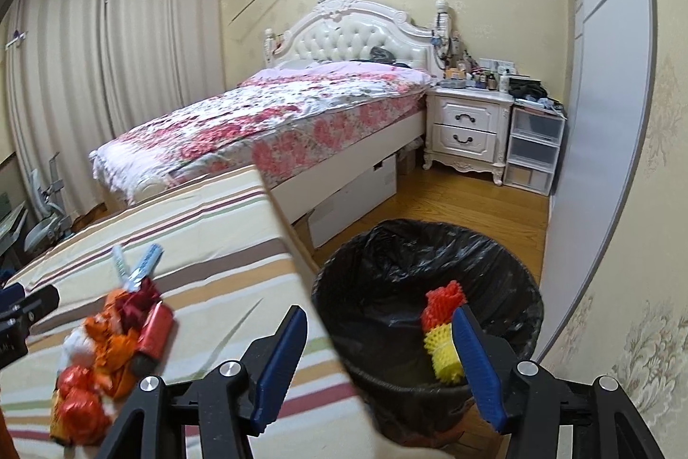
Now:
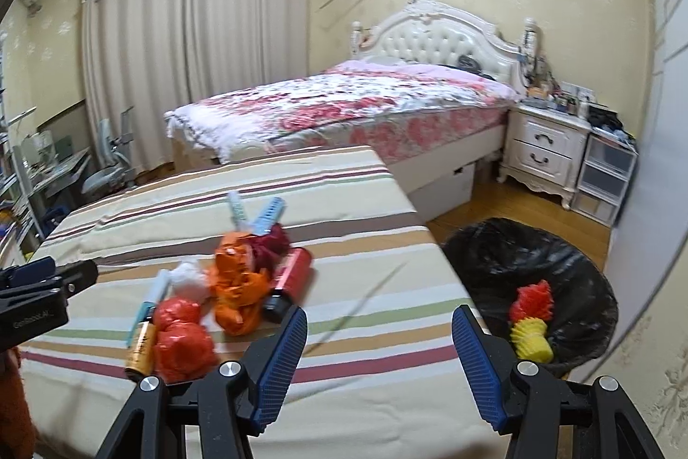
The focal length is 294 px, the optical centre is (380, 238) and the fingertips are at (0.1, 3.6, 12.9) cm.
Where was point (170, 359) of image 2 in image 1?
[70, 426]
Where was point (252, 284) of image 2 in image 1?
[113, 349]
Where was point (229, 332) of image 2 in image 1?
[109, 396]
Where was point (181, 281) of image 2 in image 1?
[73, 349]
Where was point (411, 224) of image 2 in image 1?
[273, 253]
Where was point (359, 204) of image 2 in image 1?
[227, 238]
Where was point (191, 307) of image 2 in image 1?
[82, 374]
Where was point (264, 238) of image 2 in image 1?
[132, 296]
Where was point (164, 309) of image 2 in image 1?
[63, 379]
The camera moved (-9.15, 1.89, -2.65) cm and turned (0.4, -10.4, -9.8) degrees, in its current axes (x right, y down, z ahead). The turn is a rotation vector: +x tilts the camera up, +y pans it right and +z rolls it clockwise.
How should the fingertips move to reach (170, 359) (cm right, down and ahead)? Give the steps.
Same point in image 1: (70, 426)
Lens distortion: too large to triangulate
Depth by eye ≈ 14.7 cm
Right of the camera ≈ -14.1 cm
Down from the camera ≈ 8.1 cm
From the fingertips = (right, down, depth) − fingertips = (-14.1, 8.1, 14.7) − (0.1, 3.6, 12.9) = (-14.2, 4.5, 1.8) cm
If I closed now, would that point be between the fingertips? no
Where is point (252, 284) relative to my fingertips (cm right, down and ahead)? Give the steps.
Same point in image 1: (113, 349)
Lens distortion: too large to triangulate
Depth by eye ≈ 20.5 cm
Right of the camera ≈ -9.7 cm
Down from the camera ≈ 3.5 cm
From the fingertips = (right, down, depth) − fingertips = (-9.7, 3.5, 20.5) − (0.1, 3.6, 12.9) = (-9.8, -0.1, 7.6) cm
If I closed now, would that point be between the fingertips? no
